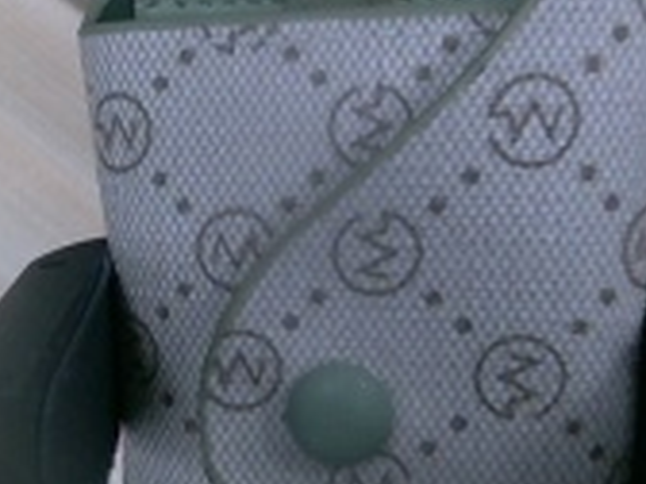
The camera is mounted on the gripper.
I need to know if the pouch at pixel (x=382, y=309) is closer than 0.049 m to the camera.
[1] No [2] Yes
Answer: 1
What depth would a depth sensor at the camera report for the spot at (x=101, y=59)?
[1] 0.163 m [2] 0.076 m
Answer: 2
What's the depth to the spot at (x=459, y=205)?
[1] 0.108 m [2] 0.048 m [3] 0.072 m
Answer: 3
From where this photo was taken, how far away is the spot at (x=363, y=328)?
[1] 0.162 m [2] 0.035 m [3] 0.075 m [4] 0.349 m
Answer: 3
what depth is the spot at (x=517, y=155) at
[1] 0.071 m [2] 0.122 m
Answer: 1
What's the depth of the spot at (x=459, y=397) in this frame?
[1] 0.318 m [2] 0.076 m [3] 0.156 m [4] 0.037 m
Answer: 2
